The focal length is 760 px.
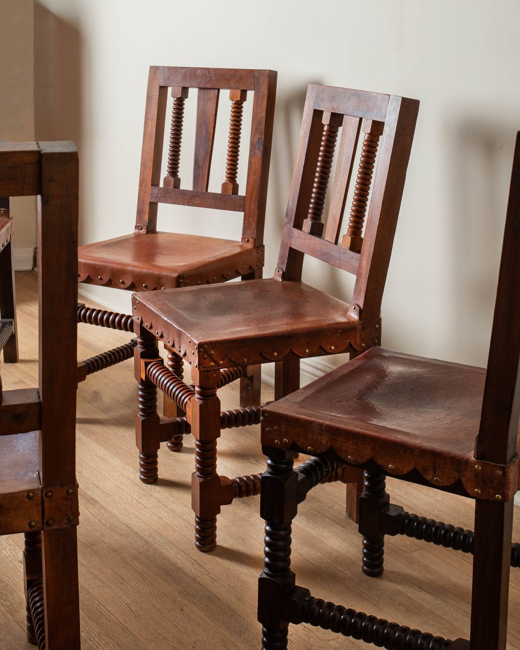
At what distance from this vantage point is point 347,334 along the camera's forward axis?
155 cm

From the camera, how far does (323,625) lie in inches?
43.7

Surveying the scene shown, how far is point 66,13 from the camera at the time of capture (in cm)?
310

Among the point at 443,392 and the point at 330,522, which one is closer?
the point at 443,392

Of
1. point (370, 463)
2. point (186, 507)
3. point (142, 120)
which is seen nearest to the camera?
point (370, 463)

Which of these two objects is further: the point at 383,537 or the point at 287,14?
the point at 287,14

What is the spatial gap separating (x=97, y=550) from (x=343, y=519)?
54 cm

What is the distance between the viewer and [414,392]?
115cm

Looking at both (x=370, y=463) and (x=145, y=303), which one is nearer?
(x=370, y=463)

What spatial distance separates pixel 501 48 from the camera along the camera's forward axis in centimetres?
158

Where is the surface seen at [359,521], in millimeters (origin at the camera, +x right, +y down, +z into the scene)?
(192, 377, 1451)

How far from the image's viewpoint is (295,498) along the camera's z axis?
1127mm

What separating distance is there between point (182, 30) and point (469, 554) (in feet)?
6.06

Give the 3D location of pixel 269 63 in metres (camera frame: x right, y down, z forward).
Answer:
(0.03, -0.76, 2.20)

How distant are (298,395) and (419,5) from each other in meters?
1.08

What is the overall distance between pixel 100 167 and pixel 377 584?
2127 mm

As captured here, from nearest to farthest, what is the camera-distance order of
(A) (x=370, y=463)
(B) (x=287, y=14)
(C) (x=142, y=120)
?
(A) (x=370, y=463), (B) (x=287, y=14), (C) (x=142, y=120)

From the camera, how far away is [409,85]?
180 centimetres

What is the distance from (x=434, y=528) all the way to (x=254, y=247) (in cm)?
99

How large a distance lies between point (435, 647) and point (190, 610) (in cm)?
51

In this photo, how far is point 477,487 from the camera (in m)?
0.94

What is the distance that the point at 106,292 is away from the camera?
3.13 metres

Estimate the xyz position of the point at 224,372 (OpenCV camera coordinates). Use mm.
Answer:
(-91, 122, 1937)
